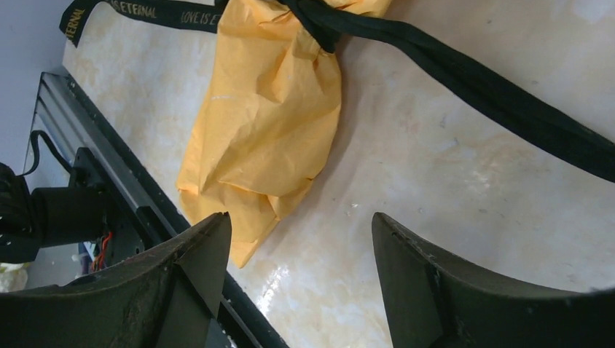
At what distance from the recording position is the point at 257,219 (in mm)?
179

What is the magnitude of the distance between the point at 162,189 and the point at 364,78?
226 mm

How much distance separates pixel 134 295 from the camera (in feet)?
0.219

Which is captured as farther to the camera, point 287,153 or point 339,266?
point 339,266

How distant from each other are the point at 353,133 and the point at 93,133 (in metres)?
0.375

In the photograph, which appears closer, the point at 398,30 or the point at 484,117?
the point at 398,30

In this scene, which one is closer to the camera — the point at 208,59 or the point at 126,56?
the point at 208,59

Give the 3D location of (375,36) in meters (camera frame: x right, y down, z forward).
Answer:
(0.028, -0.058, 0.131)

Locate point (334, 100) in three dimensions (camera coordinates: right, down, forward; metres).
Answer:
(0.015, -0.039, 0.168)

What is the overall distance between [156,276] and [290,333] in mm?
164

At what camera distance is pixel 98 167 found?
1.247ft

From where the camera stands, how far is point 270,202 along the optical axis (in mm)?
178

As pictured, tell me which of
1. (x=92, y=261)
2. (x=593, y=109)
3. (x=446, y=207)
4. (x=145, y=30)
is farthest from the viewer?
(x=92, y=261)

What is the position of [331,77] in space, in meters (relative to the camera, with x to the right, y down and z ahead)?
(0.013, -0.051, 0.166)

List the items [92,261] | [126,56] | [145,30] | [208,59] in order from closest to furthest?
[208,59], [145,30], [126,56], [92,261]

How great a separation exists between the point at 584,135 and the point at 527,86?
0.031 meters

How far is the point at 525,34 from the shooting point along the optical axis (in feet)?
0.451

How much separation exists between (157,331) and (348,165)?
0.135 metres

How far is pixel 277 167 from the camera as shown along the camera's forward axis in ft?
0.551

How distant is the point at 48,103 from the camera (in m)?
0.493

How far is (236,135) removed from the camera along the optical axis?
6.13 inches

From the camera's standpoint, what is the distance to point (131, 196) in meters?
0.342

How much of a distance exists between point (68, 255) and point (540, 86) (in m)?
0.547
